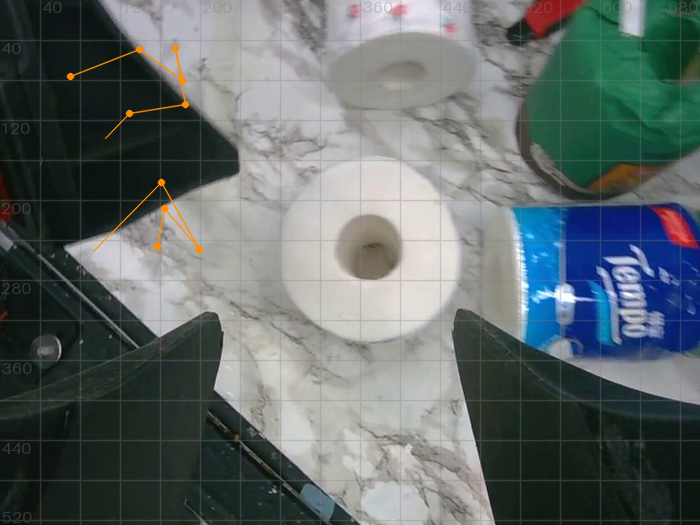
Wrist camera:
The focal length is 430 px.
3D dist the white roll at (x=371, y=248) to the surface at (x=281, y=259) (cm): 6.6
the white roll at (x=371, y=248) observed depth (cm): 29.4
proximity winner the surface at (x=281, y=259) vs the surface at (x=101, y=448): surface at (x=101, y=448)
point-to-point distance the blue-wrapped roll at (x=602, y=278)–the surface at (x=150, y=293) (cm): 35.5
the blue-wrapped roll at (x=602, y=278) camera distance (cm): 24.8
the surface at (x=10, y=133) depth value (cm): 10.4
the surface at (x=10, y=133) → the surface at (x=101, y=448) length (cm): 8.0
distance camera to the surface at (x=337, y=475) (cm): 35.2
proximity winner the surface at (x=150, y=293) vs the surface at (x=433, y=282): surface at (x=433, y=282)
